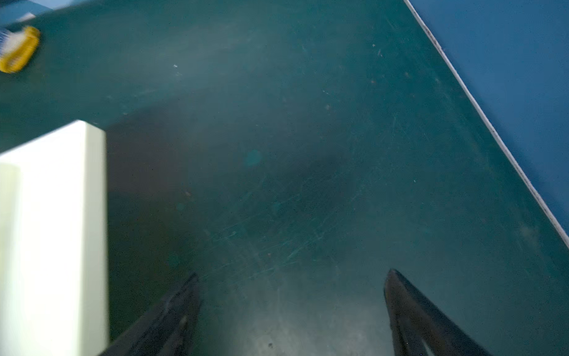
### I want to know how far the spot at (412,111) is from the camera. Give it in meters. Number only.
0.225

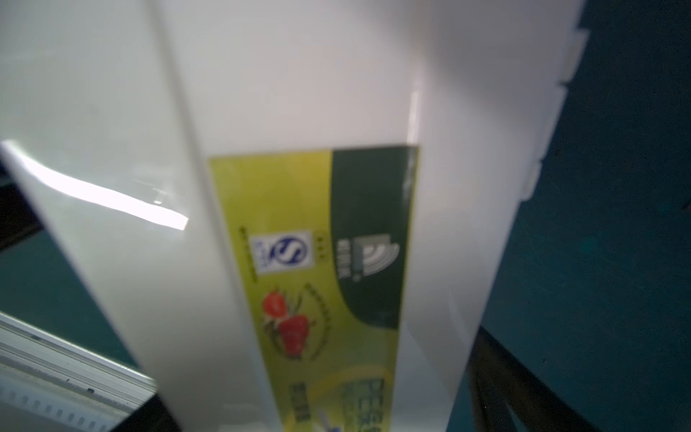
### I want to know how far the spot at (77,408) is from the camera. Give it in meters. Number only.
0.243

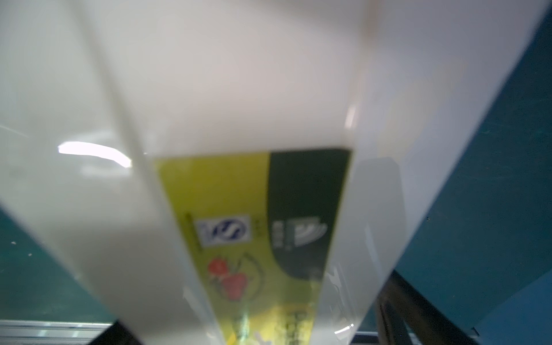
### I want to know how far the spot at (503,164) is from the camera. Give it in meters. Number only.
0.171

